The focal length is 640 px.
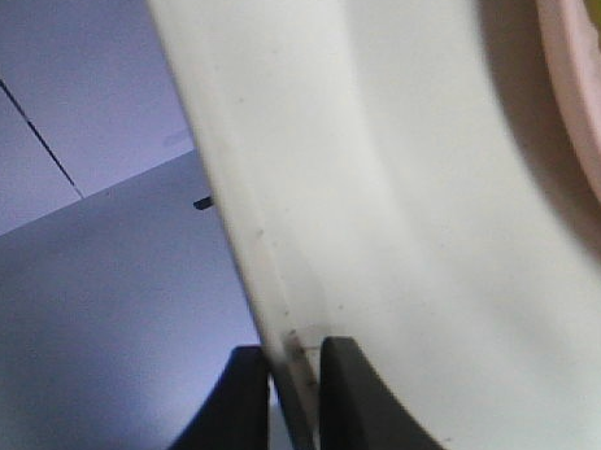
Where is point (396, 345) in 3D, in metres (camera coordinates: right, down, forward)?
(0.021, 0.026, 0.140)

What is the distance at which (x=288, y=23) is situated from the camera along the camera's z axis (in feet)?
0.45

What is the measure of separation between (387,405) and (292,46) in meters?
0.08

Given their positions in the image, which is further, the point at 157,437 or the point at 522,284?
the point at 157,437

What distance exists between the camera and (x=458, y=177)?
0.490 ft

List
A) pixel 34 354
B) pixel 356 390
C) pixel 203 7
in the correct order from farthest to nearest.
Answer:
1. pixel 34 354
2. pixel 203 7
3. pixel 356 390

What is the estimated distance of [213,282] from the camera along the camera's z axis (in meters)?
1.11

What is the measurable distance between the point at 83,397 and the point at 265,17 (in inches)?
41.26

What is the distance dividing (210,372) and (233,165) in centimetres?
99.7

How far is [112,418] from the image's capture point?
1085 mm

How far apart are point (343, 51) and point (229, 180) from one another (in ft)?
0.13

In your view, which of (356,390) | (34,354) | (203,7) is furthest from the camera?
(34,354)

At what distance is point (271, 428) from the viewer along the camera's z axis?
0.444ft

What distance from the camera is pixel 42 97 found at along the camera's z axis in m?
0.63

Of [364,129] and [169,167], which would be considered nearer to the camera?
[364,129]

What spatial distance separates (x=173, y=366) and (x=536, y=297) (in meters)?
1.01

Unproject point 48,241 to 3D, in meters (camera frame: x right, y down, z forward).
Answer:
(-0.404, 0.027, 1.030)

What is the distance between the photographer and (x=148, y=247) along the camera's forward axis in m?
1.07

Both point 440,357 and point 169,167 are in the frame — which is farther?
point 169,167

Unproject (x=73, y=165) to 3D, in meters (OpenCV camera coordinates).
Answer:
(-0.308, -0.081, 0.872)

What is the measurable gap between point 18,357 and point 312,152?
1.01 meters

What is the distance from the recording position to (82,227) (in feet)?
3.42

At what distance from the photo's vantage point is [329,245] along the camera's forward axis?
13.9 centimetres
